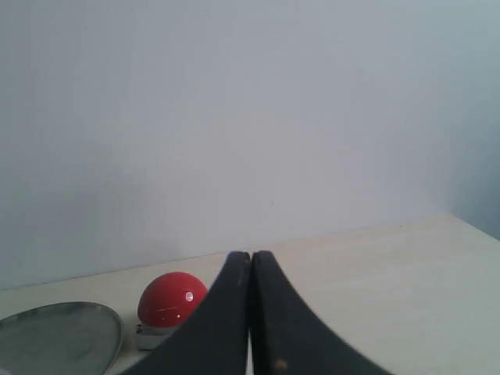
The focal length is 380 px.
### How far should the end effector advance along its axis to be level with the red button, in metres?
0.289 m

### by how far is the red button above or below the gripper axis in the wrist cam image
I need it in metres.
0.238 m down

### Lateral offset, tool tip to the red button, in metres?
0.095 m to the left

